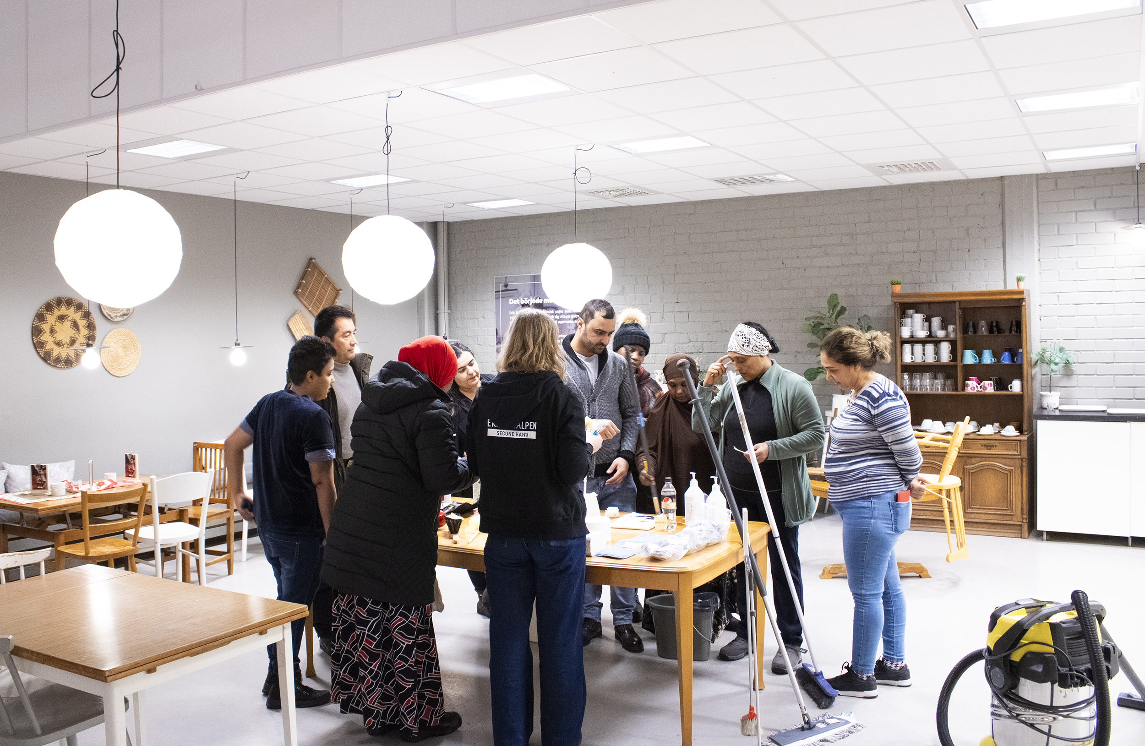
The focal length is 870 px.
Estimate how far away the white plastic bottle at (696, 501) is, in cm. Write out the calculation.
Opposite edges: (695, 472), (695, 521)
Physical size ≈ 20.7 cm
Size in pixels = 521 - 472 = 49 px
Depth = focal length × physical size / size in pixels = 870 × 20.7 / 49 = 367.5 cm
